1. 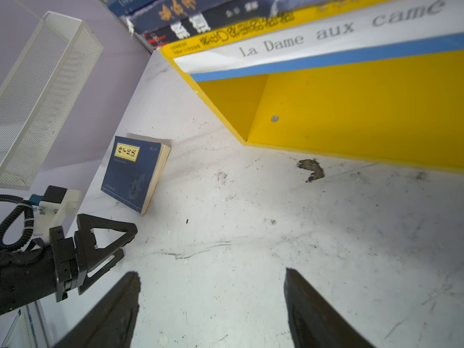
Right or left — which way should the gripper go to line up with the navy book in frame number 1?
left

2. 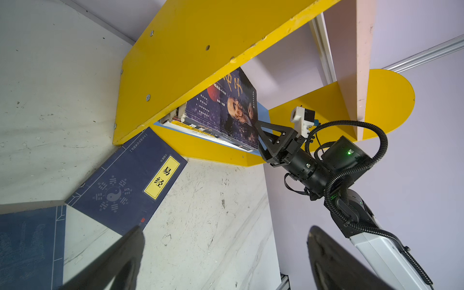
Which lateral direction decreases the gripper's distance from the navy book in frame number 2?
left

